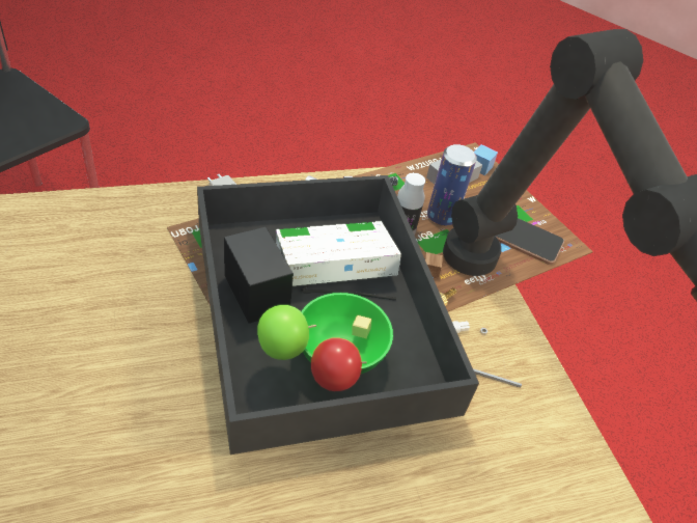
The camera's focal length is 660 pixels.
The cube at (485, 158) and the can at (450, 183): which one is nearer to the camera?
The can.

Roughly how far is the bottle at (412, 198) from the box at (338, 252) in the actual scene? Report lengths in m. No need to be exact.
0.16 m.

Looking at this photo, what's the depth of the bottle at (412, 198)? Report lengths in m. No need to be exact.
1.02 m.

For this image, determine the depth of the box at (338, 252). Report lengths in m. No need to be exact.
0.95 m.

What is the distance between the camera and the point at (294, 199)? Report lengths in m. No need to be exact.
1.04 m.

